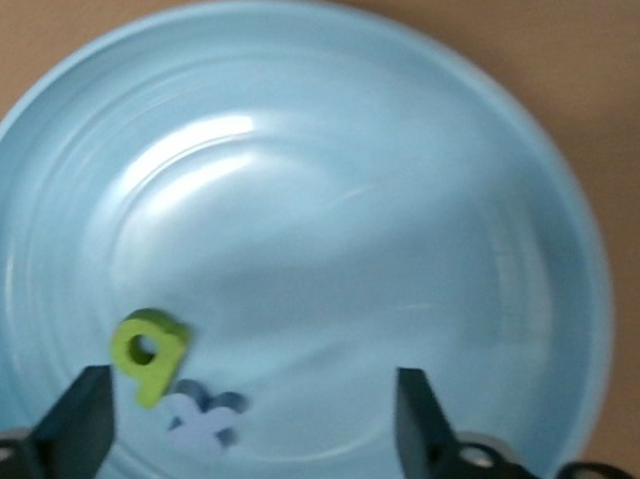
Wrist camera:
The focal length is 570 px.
Query: Is there a pale blue letter in this image? (Y/N)
Result: Y
Query: Find a green letter. Give the pixel, then the depth in centimetres.
Result: [152, 352], 20.0 centimetres
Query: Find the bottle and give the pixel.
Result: Not in this picture
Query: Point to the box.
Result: Not in the image
Query: Locate a blue plate with one point.
Result: [477, 202]
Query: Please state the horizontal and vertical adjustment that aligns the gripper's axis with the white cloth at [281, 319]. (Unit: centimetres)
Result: Not in view
